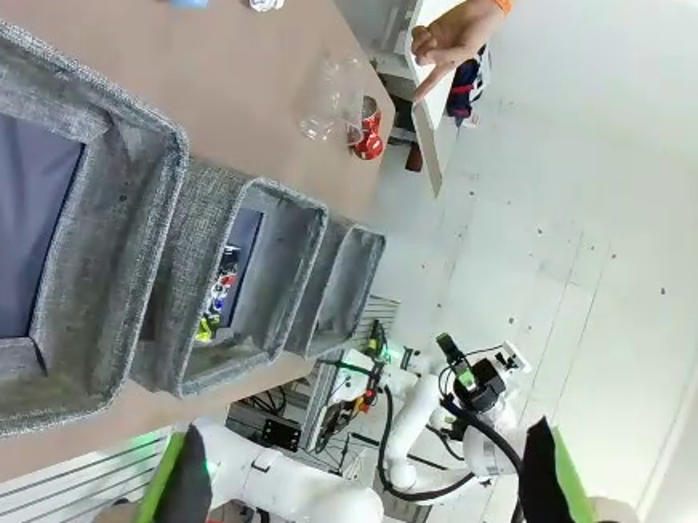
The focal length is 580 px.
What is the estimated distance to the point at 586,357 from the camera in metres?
3.628

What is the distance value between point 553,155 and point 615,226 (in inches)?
25.17

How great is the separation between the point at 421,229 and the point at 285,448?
2.209m

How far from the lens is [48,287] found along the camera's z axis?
409 millimetres

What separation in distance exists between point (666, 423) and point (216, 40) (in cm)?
386.4

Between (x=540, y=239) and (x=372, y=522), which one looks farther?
(x=540, y=239)

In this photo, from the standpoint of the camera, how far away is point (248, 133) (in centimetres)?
65.7

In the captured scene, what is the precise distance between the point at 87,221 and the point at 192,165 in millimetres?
118

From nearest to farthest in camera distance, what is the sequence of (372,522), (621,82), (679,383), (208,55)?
(208,55)
(372,522)
(621,82)
(679,383)

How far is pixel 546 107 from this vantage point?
3586 mm

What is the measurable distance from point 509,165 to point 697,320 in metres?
1.675

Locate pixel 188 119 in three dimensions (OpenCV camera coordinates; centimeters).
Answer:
(-15.4, -13.9, 53.7)

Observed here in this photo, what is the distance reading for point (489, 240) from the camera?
12.630 ft

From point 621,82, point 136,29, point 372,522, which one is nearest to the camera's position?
point 136,29

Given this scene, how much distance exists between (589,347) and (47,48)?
152.41 inches

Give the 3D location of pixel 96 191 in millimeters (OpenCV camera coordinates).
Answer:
(-196, -57, 424)

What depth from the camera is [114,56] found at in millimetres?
411

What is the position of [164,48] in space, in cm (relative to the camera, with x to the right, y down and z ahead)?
(-15.8, -18.5, 46.3)

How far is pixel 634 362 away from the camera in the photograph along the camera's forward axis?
138.77 inches

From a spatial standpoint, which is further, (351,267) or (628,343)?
(628,343)

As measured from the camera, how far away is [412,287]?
3.924 m

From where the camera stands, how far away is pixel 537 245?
378.1 cm

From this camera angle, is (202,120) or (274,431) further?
(274,431)
